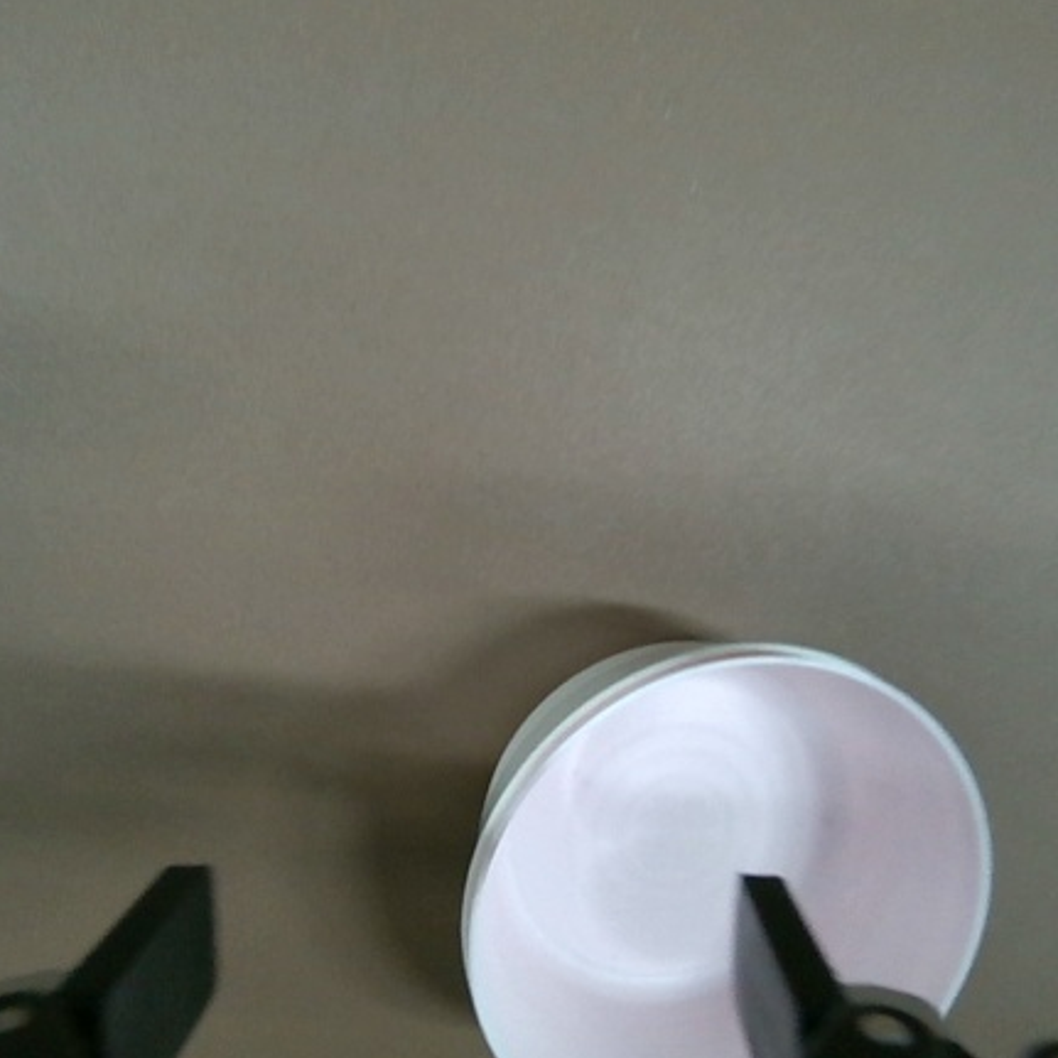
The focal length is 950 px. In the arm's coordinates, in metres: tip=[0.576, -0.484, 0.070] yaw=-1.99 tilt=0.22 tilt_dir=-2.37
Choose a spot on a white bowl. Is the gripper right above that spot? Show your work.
White bowl: at (587, 695)
Going straight down, the gripper lands at: (434, 786)
Offset right in the picture ≈ 0.033 m
Offset up in the picture ≈ 0.026 m
Picture right, in the arm's axes = (cos(yaw), sin(yaw)) = (cos(-1.99), sin(-1.99)) = (-0.407, -0.913)
Picture up, in the arm's axes = (-sin(yaw), cos(yaw)) = (0.913, -0.407)
Move = offset right * picture right + offset up * picture up = 0.033 * (-0.407, -0.913) + 0.026 * (0.913, -0.407) = (0.010, -0.041) m
Goal = tip + move = (0.576, -0.484) + (0.010, -0.041) = (0.586, -0.525) m
Length of the move = sqrt(0.010^2 + (-0.041)^2) = 0.042 m
Lined up (within 0.02 m)? 0.042 >= 0.02, so no
